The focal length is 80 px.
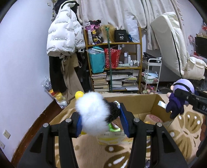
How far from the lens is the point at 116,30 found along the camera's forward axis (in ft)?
2.658

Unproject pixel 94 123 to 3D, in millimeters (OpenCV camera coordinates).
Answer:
(-9, 46, 86)

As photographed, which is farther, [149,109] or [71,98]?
[71,98]

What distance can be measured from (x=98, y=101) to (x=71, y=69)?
3.149 ft

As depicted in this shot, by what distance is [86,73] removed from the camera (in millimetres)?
1121

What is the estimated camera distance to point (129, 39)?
0.868 metres

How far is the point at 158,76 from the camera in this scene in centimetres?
85.0

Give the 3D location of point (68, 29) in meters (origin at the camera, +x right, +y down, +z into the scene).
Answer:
(-0.328, -0.534, 0.577)

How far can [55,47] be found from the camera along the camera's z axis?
20.62 inches

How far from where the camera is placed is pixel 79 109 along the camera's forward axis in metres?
0.091

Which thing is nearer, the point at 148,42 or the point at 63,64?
the point at 63,64

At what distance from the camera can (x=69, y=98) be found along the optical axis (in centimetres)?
104.5

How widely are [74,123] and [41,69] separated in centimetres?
111.8

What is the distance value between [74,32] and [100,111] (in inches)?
33.26

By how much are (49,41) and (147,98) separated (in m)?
0.808

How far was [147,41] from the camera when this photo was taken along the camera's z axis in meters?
0.967

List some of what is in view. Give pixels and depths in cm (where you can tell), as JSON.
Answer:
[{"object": "purple-haired doll", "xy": [175, 104]}, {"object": "wooden shelf", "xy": [113, 43], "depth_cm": 86.6}, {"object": "pink rolled cushion", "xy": [154, 118], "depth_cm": 22.5}, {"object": "white jacket", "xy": [65, 32], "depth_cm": 56.0}, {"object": "cardboard box", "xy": [142, 103], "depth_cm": 29.7}, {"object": "fluffy white-and-black plush", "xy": [96, 112], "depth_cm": 8.6}]

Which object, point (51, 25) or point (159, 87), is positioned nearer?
point (51, 25)
